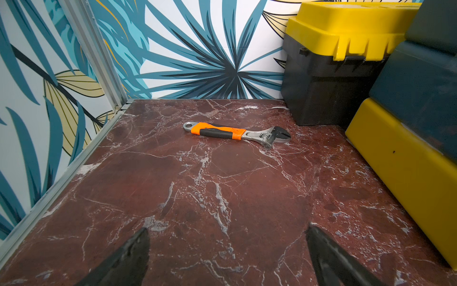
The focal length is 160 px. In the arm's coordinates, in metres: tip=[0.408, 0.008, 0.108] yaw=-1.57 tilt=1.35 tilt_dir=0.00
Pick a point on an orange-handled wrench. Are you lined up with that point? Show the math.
Orange-handled wrench: pixel (235, 133)
Where the gripper would land if lowered vertically: (224, 279)
Error right in the image ≈ 0.015 m
Error up in the image ≈ 0.196 m
Image right, in the arm's axes = (cos(yaw), sin(yaw)) = (cos(-1.57), sin(-1.57)) = (0.001, -1.000)
Image up, in the arm's axes = (-sin(yaw), cos(yaw)) = (1.000, 0.001)
Move = error right × image right + error up × image up = 0.015 × (0.001, -1.000) + 0.196 × (1.000, 0.001) = (0.196, -0.015) m
New position = tip + move = (0.408, 0.008) + (0.196, -0.015) = (0.604, -0.007) m
Length of the move = √(0.196² + (-0.015)²) = 0.197 m
Lined up (within 0.02 m)? 0.197 ≥ 0.02, so no
